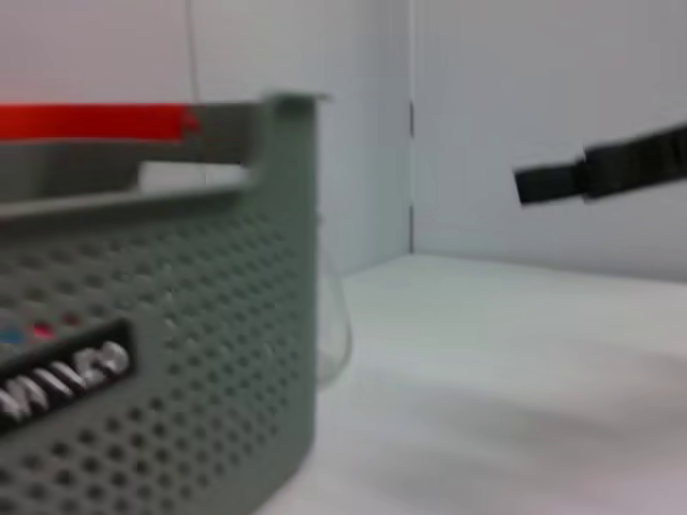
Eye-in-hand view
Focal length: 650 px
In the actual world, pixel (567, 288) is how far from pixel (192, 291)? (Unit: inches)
Roughly 22.2 in.
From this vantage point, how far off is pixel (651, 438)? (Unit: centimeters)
Roughly 38.9 cm.
